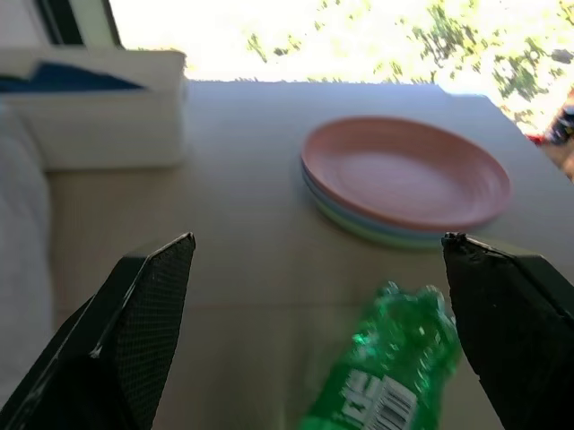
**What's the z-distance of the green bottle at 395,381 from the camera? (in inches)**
about 7.2 in

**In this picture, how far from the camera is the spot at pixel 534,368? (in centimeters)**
about 6.3 cm

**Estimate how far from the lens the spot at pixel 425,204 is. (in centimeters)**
about 34.5 cm

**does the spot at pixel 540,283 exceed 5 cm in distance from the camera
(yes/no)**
yes

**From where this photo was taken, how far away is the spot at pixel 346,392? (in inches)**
about 7.1 in

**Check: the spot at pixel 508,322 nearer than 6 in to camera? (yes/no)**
yes

